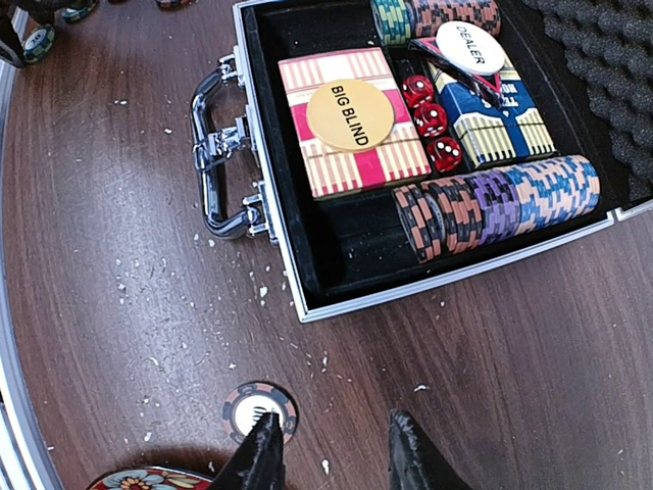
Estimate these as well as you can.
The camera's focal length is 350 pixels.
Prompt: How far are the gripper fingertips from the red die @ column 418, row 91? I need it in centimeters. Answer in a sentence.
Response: Measured at the fingertips, my distance to the red die @ column 418, row 91 is 18.6 cm.

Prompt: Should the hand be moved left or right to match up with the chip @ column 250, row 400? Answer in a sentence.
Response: Aligning the TCP with the chip @ column 250, row 400 requires a shift to the left.

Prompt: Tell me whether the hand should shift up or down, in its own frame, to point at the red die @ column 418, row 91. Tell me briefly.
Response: Shift up.

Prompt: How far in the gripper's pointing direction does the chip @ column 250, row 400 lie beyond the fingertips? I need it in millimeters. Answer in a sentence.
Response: Measured along the approach axis, the fingertips are short of the chip @ column 250, row 400 by 58 mm.

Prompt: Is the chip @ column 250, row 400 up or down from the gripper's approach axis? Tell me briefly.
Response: Shift down.

